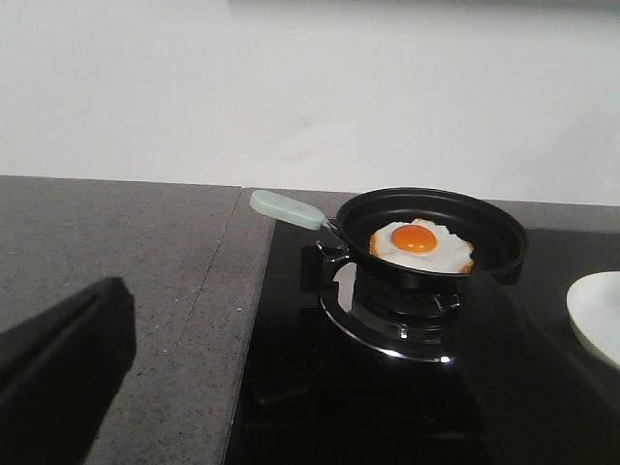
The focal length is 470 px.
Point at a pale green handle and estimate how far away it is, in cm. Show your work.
Pixel: (269, 203)
Endpoints: (250, 197), (324, 222)
Apparent span = sqrt((324 - 250)**2 + (222 - 197)**2) = 78 px
Physical span ~ 6.5 cm
Distance from the camera = focal length * physical span / apparent span = 470 * 6.5 / 78 = 39.2 cm
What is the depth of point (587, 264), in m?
0.55
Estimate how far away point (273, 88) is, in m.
0.65
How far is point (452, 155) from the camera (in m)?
0.69
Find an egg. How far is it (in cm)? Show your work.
Pixel: (420, 244)
Endpoints: (372, 234), (470, 254)
Apparent span = sqrt((470 - 372)**2 + (254 - 234)**2) = 100 px
Physical span ~ 8.7 cm
Distance from the camera = focal length * physical span / apparent span = 470 * 8.7 / 100 = 40.9 cm
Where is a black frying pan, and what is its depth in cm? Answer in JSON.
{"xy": [498, 237], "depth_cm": 43.9}
